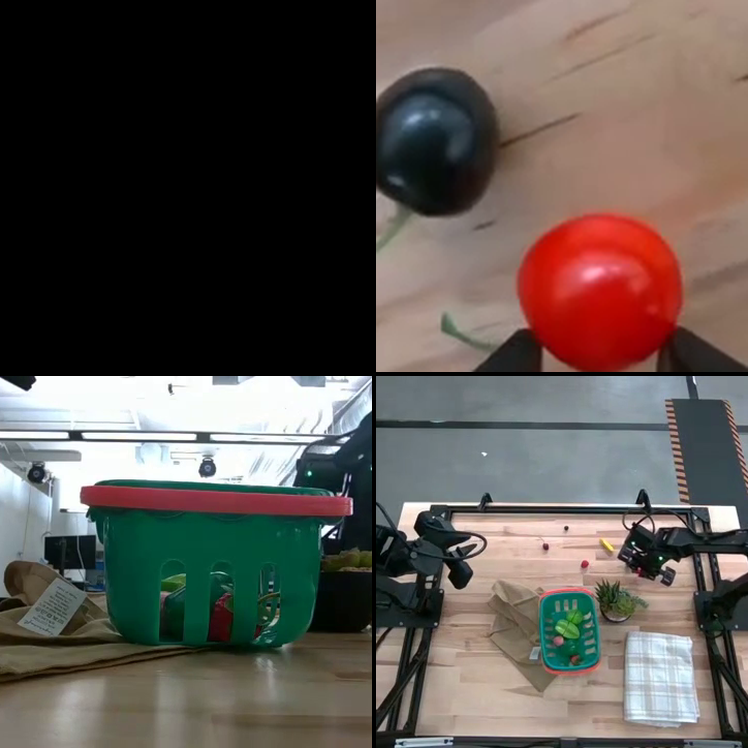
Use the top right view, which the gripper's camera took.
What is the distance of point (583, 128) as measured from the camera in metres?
0.12

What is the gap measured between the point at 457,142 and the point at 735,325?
0.06 meters

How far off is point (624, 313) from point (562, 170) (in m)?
0.04

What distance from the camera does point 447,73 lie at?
0.355 ft

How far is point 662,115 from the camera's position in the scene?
0.11 meters

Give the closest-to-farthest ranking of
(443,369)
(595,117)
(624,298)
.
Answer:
(624,298) → (595,117) → (443,369)

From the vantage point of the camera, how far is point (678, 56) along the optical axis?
0.11 meters

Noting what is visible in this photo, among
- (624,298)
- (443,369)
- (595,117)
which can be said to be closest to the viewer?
(624,298)

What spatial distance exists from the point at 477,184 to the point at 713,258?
0.05 meters

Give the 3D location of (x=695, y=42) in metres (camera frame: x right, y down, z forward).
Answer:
(0.022, -0.024, 0.110)

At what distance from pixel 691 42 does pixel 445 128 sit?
0.04m

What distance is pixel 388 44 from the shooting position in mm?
120

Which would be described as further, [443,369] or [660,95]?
[443,369]

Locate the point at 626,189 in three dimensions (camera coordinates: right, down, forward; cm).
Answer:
(1.2, 0.1, 11.9)

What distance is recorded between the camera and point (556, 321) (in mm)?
97

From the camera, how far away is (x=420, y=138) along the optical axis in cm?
10.4

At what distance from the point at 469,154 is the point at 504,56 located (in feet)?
0.07

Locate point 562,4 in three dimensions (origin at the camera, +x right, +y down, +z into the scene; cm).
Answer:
(0.0, -3.1, 11.2)

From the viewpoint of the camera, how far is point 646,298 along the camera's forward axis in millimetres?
98

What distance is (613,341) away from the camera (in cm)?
9.6

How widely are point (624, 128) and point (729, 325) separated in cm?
4.4

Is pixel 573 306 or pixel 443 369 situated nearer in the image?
pixel 573 306

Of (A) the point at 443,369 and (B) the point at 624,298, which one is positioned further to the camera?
(A) the point at 443,369
